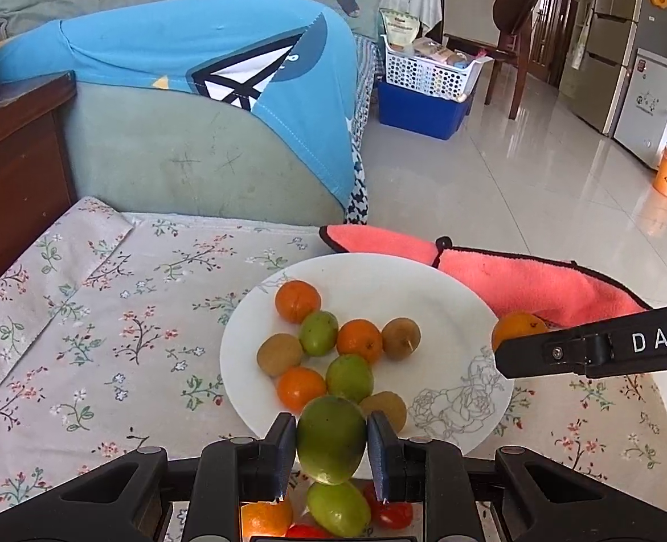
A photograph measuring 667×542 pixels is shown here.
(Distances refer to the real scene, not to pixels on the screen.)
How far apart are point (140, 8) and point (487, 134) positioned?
1.892m

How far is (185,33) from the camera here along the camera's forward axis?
0.341m

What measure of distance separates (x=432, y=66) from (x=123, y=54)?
4.842 ft

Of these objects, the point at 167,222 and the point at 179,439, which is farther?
the point at 167,222

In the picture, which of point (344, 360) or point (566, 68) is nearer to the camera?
point (344, 360)

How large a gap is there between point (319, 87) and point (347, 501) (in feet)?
1.119

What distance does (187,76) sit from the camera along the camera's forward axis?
36.2cm

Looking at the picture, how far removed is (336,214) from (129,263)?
0.735 ft

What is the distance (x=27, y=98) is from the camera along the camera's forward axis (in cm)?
29.0

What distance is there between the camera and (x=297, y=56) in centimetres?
35.5

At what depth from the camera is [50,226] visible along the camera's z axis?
35.8 cm

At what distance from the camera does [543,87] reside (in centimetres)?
368.9

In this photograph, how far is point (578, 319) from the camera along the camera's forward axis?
0.334 m

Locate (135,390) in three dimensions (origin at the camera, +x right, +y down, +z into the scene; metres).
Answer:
(-0.136, 0.079, 0.260)

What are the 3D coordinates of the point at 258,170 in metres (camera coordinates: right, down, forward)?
(-0.076, -0.104, 0.424)

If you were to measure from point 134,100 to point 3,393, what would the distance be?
302mm

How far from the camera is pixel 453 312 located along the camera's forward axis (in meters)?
0.327

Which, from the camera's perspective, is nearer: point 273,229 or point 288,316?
point 288,316

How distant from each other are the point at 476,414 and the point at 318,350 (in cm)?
11.1

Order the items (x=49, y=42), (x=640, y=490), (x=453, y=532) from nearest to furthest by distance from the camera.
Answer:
(x=453, y=532)
(x=640, y=490)
(x=49, y=42)

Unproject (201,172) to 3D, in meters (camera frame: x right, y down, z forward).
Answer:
(-0.139, -0.106, 0.428)

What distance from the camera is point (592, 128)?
2645 millimetres

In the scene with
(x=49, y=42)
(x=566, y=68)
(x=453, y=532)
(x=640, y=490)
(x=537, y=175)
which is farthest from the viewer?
(x=566, y=68)
